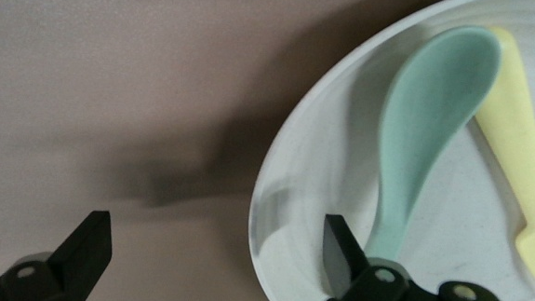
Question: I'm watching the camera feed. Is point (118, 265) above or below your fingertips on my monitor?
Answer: below

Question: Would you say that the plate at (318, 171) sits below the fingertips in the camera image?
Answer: no

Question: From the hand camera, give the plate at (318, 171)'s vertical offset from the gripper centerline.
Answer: 0.030 m up

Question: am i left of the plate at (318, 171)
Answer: yes

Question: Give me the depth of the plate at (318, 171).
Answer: ~0.162 m

